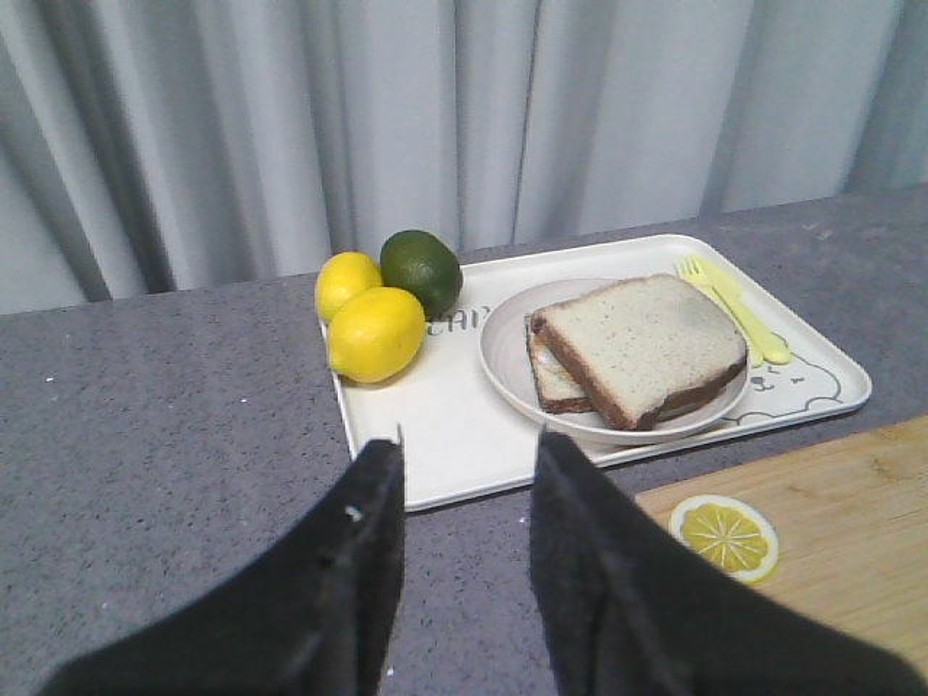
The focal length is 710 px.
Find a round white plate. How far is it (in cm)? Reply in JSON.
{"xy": [503, 355], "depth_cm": 55.7}
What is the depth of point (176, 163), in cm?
60.7
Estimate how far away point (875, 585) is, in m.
0.370
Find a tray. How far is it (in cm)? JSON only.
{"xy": [469, 442], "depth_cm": 47.8}
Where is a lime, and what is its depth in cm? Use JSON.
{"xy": [416, 261], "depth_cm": 56.8}
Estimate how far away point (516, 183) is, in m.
0.696
